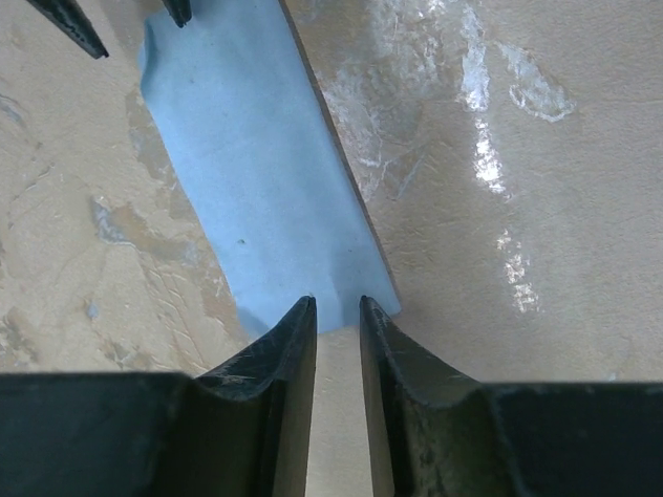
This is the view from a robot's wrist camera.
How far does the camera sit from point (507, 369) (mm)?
It's 168 millimeters away.

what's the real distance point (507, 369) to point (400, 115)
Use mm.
My estimate is 111 millimeters.

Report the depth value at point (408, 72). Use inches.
Maybe 5.8 inches.

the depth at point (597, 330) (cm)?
Approximately 15.6 centimeters.

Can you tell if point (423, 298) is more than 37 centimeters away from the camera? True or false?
false

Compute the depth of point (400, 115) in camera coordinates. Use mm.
Somewhere near 153 millimeters.

